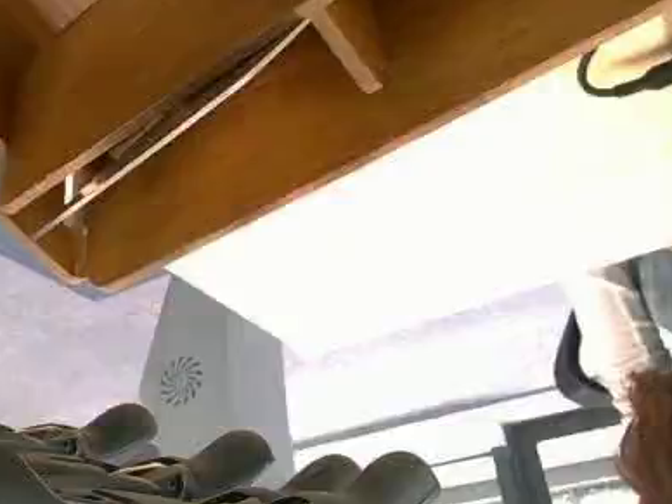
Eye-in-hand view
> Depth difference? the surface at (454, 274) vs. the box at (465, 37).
38.3 cm
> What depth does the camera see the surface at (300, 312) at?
56.9 cm
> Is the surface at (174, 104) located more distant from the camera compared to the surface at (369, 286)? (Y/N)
N
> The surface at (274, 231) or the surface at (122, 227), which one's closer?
the surface at (122, 227)
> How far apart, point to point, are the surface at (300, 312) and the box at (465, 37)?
42.0 cm
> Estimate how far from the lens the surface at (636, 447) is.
73.4 cm
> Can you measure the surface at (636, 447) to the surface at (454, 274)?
31.7 cm
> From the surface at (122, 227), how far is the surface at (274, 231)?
25.2 cm
